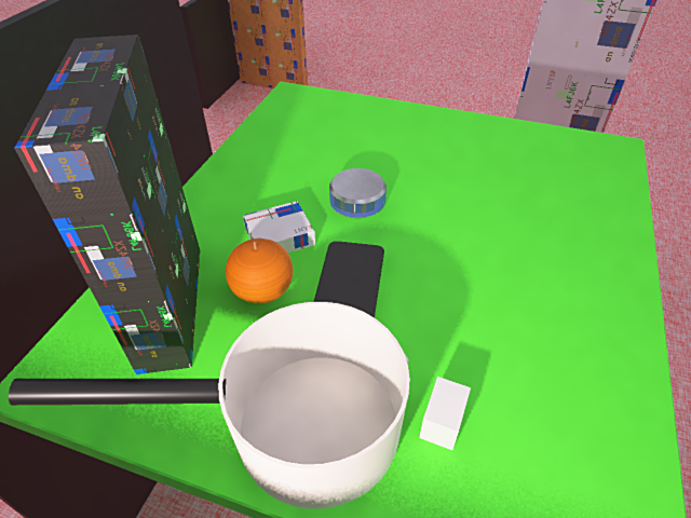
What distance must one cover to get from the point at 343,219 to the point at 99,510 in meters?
0.941

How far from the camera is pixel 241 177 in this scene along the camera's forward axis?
0.833 metres

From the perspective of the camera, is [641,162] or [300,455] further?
[641,162]

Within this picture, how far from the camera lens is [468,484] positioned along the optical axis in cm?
48.8

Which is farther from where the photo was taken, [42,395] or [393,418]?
[393,418]

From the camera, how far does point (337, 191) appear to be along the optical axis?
74.9 centimetres

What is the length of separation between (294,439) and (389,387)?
11.0 centimetres

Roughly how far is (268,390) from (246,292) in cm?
11.7

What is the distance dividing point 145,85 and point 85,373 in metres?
0.320

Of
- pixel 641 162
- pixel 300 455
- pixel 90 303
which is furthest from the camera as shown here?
pixel 641 162

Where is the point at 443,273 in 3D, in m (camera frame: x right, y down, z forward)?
(0.129, 0.019, 0.680)

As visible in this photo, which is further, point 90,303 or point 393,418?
point 90,303

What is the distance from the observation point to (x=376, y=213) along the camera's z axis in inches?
29.91

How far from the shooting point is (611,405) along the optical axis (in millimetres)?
544

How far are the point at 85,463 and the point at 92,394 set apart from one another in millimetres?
801

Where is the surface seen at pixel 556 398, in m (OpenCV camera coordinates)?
(0.225, 0.149, 0.550)

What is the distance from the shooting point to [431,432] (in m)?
0.503

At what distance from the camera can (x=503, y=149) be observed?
0.885m

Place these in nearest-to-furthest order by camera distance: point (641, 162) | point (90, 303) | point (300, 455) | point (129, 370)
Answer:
point (300, 455) < point (129, 370) < point (90, 303) < point (641, 162)

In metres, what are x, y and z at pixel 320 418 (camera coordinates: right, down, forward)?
(-0.026, 0.164, 0.531)

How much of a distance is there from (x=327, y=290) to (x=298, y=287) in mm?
41

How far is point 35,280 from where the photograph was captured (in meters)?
0.850

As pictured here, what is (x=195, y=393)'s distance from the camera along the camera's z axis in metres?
0.450
